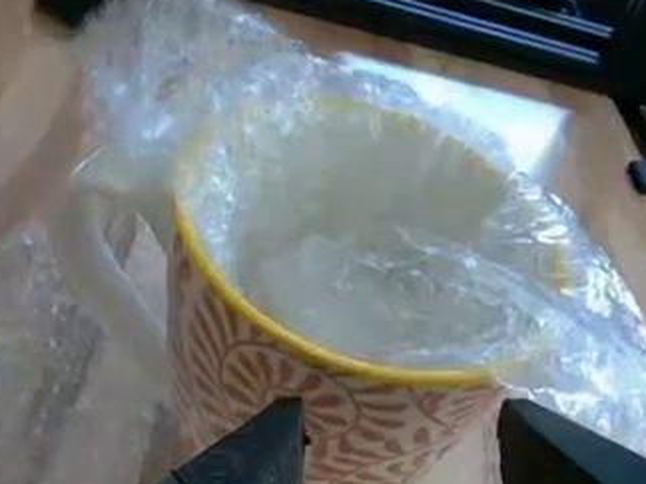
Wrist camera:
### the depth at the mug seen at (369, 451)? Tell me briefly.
The camera sees the mug seen at (369, 451) at a depth of 14.0 centimetres.

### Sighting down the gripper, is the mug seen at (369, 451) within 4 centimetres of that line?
Yes

